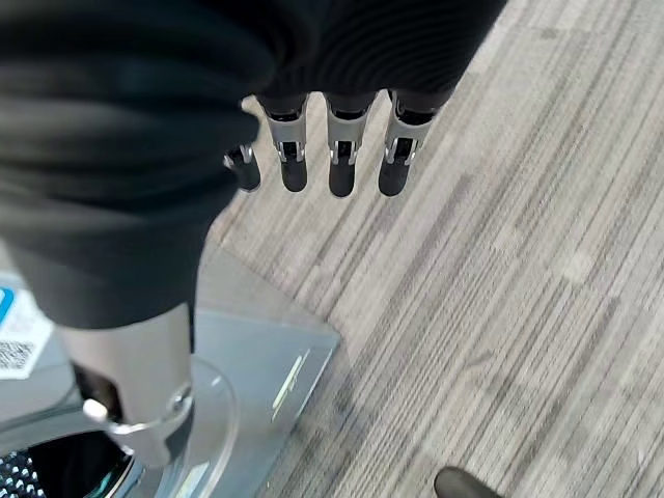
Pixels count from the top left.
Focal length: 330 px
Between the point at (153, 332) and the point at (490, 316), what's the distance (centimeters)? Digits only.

61.5

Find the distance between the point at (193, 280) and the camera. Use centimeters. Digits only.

7.1

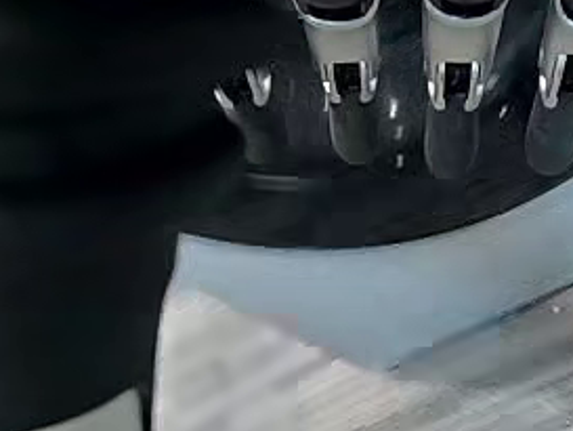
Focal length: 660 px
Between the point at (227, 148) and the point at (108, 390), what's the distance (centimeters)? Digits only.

2.6

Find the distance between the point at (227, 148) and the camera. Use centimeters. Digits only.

6.8

